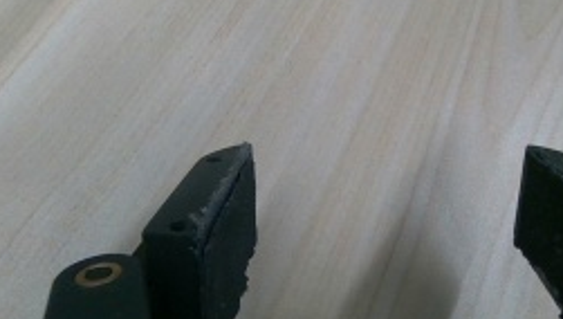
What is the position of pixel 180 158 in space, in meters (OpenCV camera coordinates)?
(-0.025, 0.000, 0.126)

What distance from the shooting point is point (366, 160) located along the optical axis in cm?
12.9

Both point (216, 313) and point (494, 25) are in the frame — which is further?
point (494, 25)

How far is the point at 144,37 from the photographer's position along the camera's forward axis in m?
0.137

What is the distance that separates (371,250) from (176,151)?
0.055m

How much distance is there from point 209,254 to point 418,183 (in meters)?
0.074

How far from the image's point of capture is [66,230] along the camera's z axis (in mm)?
119

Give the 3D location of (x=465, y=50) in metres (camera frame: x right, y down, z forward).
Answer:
(0.056, -0.033, 0.143)

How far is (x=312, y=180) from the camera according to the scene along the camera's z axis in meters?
0.126

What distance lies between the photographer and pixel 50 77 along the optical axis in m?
0.131

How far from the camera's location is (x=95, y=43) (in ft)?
0.445

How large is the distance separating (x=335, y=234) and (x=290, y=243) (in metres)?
0.011

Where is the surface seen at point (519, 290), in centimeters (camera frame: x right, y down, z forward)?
(6.1, 3.4, 11.9)

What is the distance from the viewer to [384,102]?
0.135 m

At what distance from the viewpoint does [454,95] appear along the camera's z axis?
137 millimetres

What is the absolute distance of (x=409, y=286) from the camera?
11.8cm

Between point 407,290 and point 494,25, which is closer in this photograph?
point 407,290

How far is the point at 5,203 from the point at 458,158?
0.113m

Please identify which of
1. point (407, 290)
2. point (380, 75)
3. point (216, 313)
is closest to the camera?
point (216, 313)

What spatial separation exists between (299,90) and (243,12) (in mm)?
29

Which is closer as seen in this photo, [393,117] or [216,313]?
[216,313]

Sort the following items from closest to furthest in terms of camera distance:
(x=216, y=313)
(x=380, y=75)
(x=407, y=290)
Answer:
1. (x=216, y=313)
2. (x=407, y=290)
3. (x=380, y=75)

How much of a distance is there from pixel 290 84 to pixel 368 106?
2.3 cm
